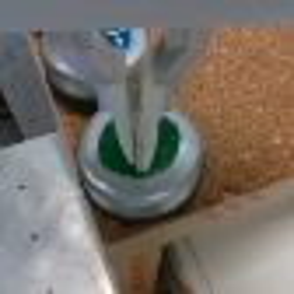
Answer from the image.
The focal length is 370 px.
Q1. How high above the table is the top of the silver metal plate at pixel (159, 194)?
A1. Around 3.5 centimetres.

